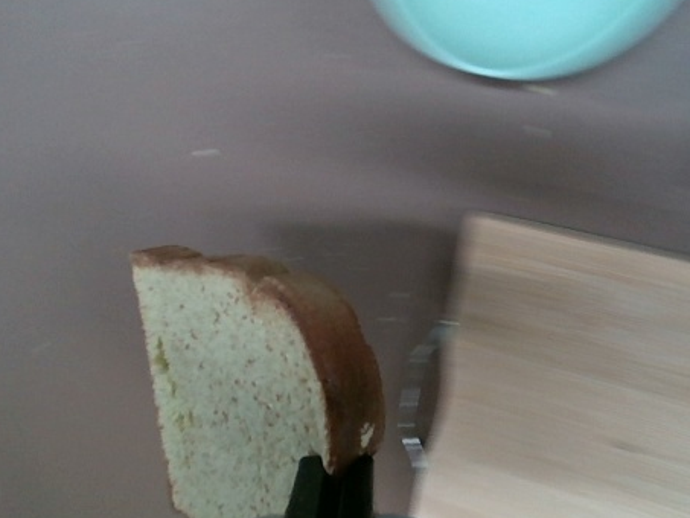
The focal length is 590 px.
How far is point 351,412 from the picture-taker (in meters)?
0.148

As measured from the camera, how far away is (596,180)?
29.2cm

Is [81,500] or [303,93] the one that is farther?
[81,500]

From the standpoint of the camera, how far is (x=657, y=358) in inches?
11.56

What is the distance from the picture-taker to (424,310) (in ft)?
1.150

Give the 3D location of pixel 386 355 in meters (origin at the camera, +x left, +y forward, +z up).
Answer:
(-0.026, 0.369, -0.061)

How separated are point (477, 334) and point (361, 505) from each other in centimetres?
21.4

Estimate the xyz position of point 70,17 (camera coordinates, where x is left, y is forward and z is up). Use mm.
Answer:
(180, 399, 159)

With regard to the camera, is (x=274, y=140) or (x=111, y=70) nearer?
(x=274, y=140)

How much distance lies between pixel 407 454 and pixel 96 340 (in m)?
0.262

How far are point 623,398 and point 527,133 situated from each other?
15.0 cm

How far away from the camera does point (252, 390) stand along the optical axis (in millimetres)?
170

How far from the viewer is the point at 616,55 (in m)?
0.273

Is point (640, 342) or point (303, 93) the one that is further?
point (303, 93)

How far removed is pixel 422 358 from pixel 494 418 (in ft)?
0.180

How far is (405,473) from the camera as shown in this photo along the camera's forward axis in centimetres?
38.6

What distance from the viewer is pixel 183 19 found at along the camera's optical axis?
1.196 ft

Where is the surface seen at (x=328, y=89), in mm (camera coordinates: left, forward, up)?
(9, 338, 96)

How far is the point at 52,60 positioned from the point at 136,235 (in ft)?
0.430

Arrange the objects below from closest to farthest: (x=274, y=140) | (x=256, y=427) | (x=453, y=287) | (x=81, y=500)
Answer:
(x=256, y=427), (x=453, y=287), (x=274, y=140), (x=81, y=500)

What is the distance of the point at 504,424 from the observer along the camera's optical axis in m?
0.339

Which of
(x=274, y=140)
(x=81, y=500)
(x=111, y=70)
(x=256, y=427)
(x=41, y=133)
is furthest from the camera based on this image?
(x=81, y=500)

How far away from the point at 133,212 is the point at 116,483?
251 millimetres
